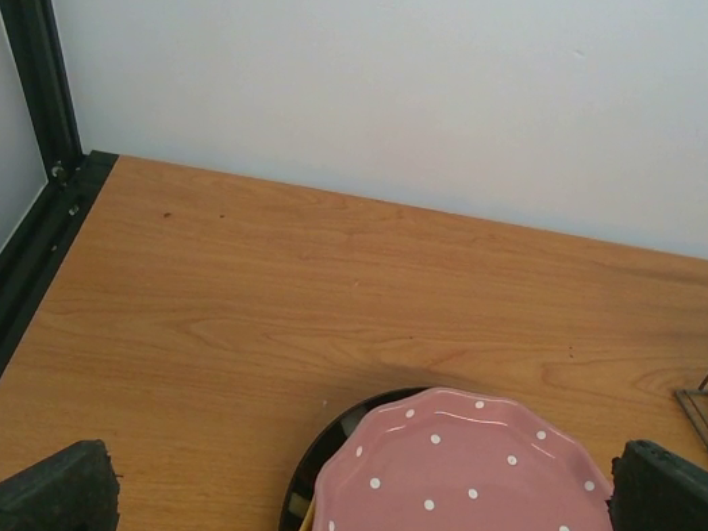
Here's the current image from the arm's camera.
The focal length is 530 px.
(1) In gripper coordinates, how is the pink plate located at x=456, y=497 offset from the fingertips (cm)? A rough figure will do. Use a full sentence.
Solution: Getting the fingertips onto the pink plate requires moving 6 centimetres right, 19 centimetres down and 17 centimetres forward.
